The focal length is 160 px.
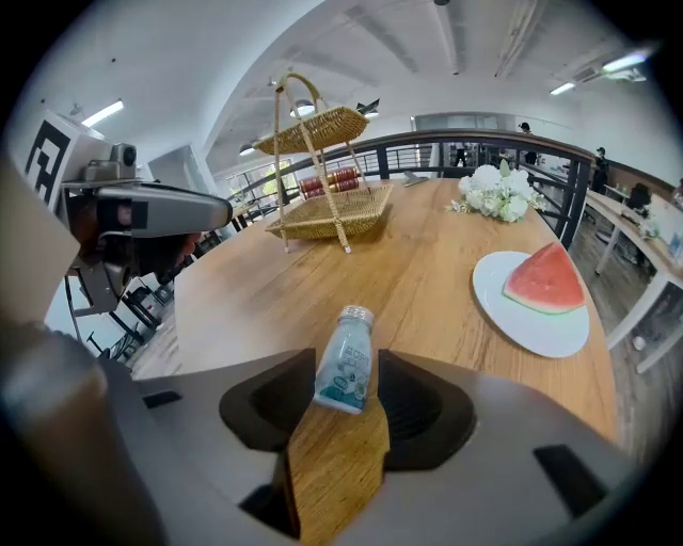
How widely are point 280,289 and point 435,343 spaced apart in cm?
21.6

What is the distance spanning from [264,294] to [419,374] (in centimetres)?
23.6

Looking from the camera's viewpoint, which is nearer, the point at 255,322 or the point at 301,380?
the point at 301,380

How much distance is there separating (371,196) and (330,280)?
291mm

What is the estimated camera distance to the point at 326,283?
0.740ft

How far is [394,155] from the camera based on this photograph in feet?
15.275

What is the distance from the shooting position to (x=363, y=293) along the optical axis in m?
0.193

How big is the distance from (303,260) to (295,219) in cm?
16.9

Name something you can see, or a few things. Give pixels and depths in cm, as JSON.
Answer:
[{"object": "basket", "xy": [324, 214], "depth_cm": 41.7}, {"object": "table", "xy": [427, 266], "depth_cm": 20.4}]

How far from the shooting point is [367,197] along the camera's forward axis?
40.7 centimetres

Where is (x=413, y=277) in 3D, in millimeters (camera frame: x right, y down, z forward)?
(89, 6, 194)

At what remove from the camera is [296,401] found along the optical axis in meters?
0.079

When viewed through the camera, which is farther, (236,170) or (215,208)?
(236,170)

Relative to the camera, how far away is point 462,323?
0.131 meters

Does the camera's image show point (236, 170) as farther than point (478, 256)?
Yes

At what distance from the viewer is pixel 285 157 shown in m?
4.668

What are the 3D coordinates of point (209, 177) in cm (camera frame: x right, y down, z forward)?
(-256.5, -183.7, 231.9)

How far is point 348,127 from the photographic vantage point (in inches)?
8.46
